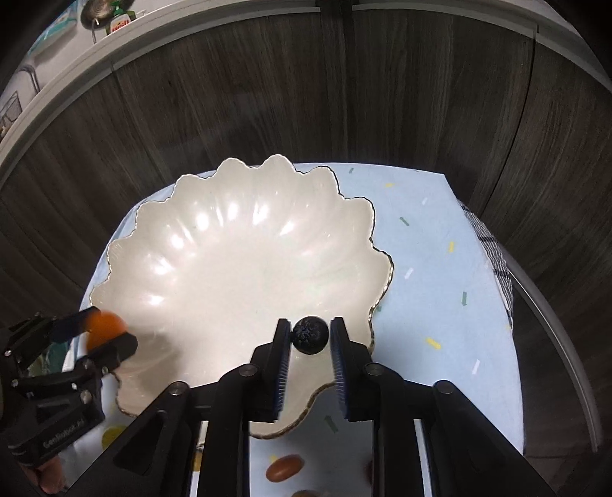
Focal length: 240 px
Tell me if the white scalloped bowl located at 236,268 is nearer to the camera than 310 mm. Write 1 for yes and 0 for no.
1
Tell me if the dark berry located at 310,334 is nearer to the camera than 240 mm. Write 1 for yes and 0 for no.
1
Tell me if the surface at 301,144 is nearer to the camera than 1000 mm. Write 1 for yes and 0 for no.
1
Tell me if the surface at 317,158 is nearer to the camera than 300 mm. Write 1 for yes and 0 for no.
0
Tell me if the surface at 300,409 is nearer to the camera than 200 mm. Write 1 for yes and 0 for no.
1
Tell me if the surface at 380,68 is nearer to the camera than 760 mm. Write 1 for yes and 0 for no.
1
